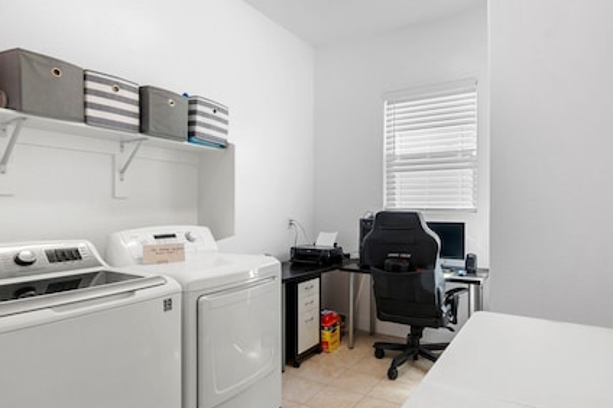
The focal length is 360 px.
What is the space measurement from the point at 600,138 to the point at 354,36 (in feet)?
8.81

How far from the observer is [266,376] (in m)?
2.08

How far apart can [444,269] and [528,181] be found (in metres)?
1.24

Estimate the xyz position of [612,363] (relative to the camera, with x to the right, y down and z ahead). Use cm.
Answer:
(86, 45, 89)

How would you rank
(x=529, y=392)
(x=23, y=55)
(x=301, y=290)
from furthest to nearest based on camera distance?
1. (x=301, y=290)
2. (x=23, y=55)
3. (x=529, y=392)

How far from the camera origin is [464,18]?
309 centimetres

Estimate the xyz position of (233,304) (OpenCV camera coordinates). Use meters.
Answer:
(-0.35, 0.51, 1.85)

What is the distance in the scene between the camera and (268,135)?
3430 millimetres

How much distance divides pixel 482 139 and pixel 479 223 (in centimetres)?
74

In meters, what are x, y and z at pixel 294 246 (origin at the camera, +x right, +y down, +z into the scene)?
(-0.09, 0.43, 3.60)

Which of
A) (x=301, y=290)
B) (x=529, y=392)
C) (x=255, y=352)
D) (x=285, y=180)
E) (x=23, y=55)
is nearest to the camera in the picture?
(x=529, y=392)

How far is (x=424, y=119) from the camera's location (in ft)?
10.9

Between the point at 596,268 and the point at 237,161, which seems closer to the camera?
the point at 596,268

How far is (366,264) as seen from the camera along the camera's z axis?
2744 mm

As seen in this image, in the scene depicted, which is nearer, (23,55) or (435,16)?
(23,55)

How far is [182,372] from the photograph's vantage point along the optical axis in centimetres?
170

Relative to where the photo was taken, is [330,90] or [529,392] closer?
[529,392]

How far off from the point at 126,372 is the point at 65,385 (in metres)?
0.20

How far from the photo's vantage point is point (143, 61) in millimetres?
2476

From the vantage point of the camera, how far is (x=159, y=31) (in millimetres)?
2572

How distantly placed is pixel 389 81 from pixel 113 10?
91.1 inches

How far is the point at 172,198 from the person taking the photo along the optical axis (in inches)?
103

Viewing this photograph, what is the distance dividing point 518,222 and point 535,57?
0.94 metres
